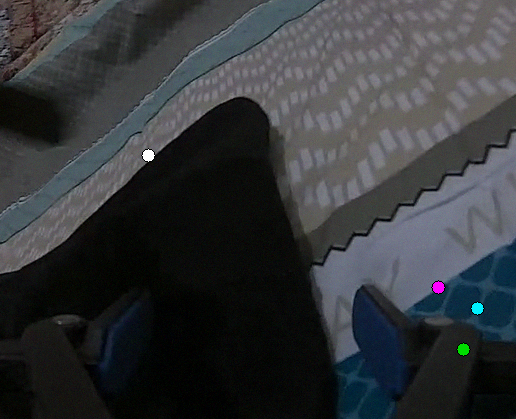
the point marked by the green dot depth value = 0.084 meters
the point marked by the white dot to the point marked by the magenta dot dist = 0.322 meters
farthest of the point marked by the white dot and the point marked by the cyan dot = the point marked by the white dot
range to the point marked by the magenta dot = 0.171 meters
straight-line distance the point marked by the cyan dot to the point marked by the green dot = 0.082 meters
